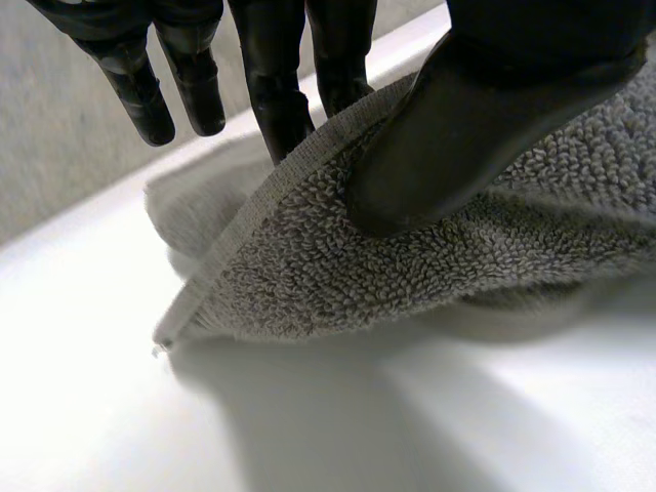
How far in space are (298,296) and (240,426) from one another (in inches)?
2.49

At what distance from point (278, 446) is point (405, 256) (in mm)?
84

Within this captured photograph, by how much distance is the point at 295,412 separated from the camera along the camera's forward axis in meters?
0.155

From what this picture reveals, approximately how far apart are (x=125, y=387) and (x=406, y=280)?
16.5 centimetres

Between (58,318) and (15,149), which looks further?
(15,149)

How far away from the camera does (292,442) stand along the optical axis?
0.146 m

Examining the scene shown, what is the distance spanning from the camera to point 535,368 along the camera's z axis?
0.432ft

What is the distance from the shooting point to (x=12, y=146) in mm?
551

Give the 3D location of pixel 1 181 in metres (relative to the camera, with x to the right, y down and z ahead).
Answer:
(-0.459, -0.095, 0.558)

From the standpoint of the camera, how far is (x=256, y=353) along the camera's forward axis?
190mm

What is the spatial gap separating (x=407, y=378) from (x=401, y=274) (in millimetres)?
41

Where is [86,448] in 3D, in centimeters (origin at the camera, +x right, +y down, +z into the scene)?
(-11.4, 9.3, 18.7)

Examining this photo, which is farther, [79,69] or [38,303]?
[79,69]

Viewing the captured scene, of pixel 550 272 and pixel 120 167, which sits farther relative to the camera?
pixel 120 167

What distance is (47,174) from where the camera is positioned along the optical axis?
58.3cm

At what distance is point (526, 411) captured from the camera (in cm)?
12.2

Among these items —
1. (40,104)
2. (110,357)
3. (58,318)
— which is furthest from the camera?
(40,104)

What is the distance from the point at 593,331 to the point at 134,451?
7.43 inches

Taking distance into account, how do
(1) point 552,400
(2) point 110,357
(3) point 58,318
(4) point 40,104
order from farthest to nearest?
(4) point 40,104, (3) point 58,318, (2) point 110,357, (1) point 552,400

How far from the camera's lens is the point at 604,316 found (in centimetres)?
13.8

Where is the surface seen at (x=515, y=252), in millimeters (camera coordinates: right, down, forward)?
(62, 1, 134)

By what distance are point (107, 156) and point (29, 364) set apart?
432 millimetres

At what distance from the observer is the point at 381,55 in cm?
63.2
